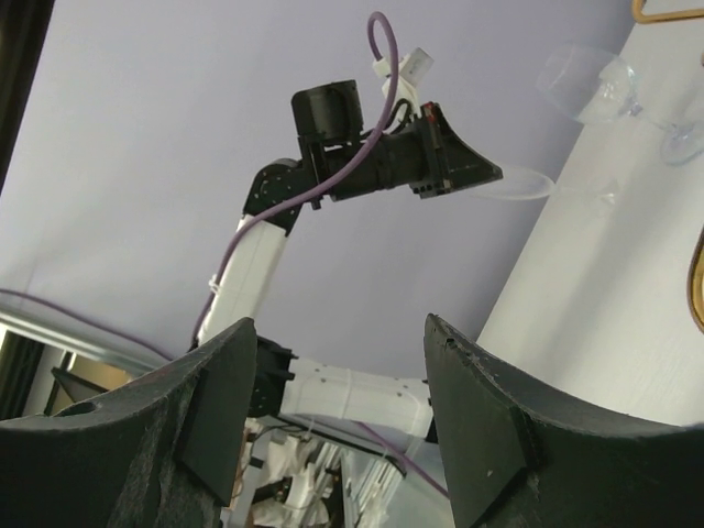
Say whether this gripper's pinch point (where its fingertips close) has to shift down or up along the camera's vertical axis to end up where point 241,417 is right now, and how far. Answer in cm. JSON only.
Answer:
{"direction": "down", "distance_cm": 2.3}

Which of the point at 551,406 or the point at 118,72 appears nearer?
the point at 551,406

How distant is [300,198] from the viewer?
44.6cm

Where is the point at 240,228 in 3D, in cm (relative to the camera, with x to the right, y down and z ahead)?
(-12.0, -4.2, 46.4)

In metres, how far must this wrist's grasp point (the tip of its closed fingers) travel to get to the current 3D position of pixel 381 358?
0.772

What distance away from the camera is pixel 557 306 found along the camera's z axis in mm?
642

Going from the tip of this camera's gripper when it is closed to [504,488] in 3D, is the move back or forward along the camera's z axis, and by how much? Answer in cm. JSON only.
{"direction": "back", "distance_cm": 7.4}

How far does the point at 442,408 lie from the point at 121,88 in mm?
845

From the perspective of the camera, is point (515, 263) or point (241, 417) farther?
point (515, 263)

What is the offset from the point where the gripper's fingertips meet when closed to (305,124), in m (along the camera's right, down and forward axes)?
(-0.044, -0.166, 0.291)

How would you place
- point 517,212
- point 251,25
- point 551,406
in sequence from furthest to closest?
1. point 517,212
2. point 251,25
3. point 551,406

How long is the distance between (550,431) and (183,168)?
2.724ft

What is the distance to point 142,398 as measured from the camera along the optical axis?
0.079m

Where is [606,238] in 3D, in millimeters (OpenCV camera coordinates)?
(354, -41, 593)

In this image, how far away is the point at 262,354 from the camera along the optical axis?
1.836 ft

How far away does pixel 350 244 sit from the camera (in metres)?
0.842

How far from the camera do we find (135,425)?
0.063 m

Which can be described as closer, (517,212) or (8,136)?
(517,212)

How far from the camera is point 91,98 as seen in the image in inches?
29.73

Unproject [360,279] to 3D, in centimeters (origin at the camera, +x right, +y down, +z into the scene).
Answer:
(1.7, 2.4, 85.9)

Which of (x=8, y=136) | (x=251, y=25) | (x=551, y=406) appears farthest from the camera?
(x=8, y=136)

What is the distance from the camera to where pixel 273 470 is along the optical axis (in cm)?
150.1

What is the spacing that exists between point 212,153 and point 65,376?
456 mm

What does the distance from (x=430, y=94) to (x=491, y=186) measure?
1.042 feet

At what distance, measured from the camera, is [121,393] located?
0.274ft

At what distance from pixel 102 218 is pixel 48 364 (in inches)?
136.42

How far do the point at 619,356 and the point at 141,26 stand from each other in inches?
34.76
